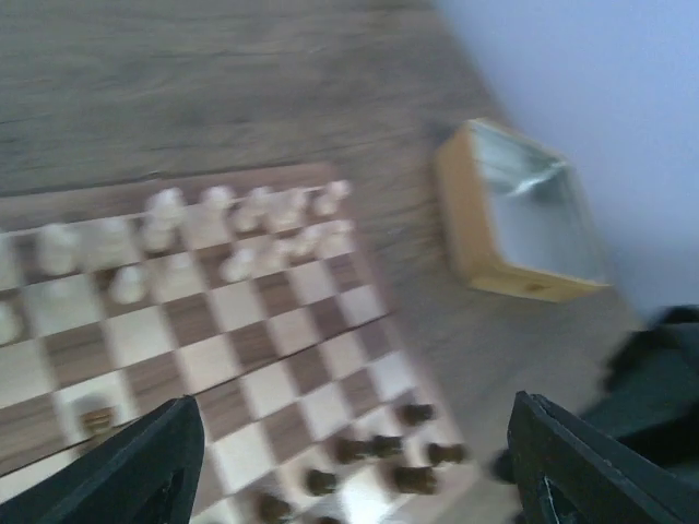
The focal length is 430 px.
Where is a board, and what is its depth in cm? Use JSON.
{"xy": [311, 328], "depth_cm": 30.5}
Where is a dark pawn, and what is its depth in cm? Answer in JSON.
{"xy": [418, 480], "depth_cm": 27.1}
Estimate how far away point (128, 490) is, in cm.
6.5
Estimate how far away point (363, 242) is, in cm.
36.1
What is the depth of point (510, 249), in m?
0.509
